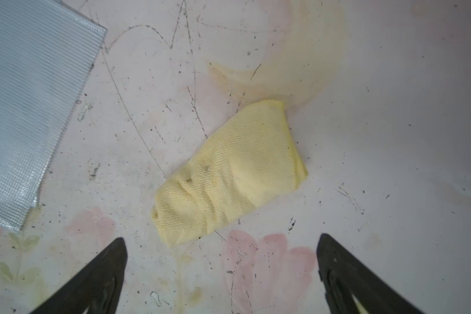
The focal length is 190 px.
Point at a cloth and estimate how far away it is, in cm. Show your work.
Pixel: (233, 174)
Opposite edges: (153, 209), (292, 137)
Size in the image = √((292 - 153)² + (209 - 137)²) = 157 px
True size ≈ 14.8 cm
Depth = focal length · true size / size in the image = 190 · 14.8 / 157 = 17.9 cm
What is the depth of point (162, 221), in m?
0.182
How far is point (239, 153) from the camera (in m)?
0.187
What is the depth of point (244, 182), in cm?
18.8
